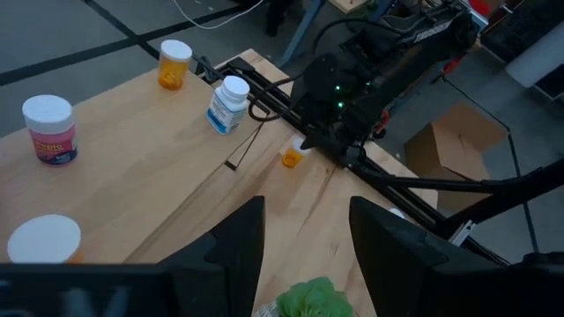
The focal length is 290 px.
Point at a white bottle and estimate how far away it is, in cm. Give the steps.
Location: (227, 106)
Edge pixels: (212, 99), (245, 111)
Size in pixels = sqrt((245 - 212)^2 + (111 - 99)^2) = 35 px
True size ≈ 5.3 cm
Distance = focal length * true size / size in pixels = 290 * 5.3 / 35 = 43.9 cm
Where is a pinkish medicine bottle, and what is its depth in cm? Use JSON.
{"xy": [46, 109], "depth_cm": 27.5}
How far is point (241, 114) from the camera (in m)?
0.434
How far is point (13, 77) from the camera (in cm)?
139.4
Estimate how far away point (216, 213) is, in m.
0.537
